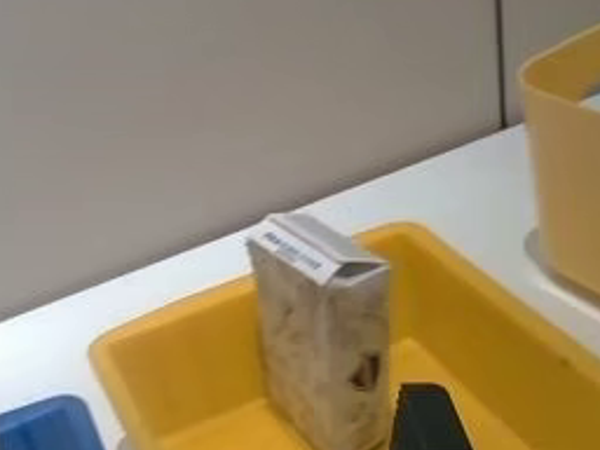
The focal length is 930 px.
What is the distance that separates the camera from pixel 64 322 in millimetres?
585

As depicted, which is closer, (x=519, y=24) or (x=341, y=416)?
(x=341, y=416)

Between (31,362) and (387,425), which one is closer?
(387,425)

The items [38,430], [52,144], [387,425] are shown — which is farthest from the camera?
[52,144]

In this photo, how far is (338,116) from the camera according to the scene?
674mm

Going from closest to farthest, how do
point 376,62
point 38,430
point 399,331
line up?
point 38,430
point 399,331
point 376,62

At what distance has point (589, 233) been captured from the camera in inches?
20.02

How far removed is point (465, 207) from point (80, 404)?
33.6cm

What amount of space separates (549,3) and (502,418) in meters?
0.391

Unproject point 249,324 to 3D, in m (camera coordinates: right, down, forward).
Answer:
(-0.026, 0.050, 0.464)

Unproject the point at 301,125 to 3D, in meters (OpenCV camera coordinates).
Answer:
(-0.001, -0.068, 0.659)

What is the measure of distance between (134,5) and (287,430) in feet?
0.893

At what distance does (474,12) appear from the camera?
70.2cm

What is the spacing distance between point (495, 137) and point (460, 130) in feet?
0.088

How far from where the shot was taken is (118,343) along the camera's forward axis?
0.437 m

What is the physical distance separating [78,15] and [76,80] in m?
0.039

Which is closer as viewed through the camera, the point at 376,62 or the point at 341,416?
the point at 341,416

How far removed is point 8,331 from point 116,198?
0.369ft

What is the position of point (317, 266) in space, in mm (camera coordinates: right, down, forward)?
(6, 18, 397)

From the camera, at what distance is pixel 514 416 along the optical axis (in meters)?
0.443

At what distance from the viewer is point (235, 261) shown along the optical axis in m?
0.635

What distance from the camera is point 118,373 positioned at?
41.6 centimetres

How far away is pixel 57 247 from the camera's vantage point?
590 mm
